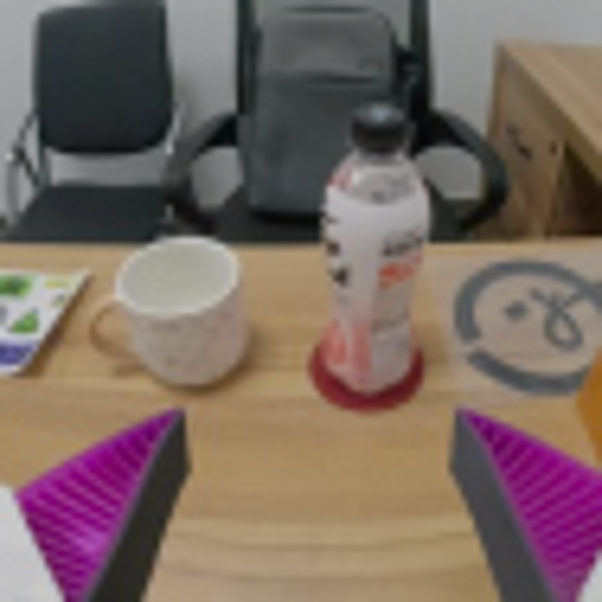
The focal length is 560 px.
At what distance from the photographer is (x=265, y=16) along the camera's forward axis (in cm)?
108.6

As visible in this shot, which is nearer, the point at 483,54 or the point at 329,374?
the point at 329,374

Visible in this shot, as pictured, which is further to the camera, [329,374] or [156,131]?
[156,131]

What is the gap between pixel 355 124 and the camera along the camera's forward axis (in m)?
0.295

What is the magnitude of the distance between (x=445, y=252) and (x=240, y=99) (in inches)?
29.51

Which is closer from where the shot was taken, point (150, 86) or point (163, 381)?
point (163, 381)

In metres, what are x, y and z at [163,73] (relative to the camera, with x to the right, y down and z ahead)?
(-0.338, -0.537, 1.243)

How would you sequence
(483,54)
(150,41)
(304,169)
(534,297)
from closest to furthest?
(534,297)
(304,169)
(150,41)
(483,54)

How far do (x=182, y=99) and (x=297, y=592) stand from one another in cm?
149.1

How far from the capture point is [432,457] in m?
0.374

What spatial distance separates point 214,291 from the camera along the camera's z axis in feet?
1.476

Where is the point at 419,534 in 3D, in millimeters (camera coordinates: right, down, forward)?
(73, 152, 330)

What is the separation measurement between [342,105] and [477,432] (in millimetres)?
958

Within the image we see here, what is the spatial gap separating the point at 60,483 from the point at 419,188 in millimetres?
259

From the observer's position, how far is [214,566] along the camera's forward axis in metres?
0.319

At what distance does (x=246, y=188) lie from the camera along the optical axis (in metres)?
1.077

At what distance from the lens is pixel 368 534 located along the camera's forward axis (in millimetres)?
334

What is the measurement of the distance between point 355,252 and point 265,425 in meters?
0.155

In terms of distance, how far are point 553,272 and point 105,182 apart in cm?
153.4

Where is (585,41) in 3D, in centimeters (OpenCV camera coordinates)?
(87.5, -76.2, 141.4)

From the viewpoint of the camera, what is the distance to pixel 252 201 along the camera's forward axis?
1.064m

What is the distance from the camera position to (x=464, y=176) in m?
1.819

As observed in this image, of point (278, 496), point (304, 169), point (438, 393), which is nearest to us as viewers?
point (278, 496)
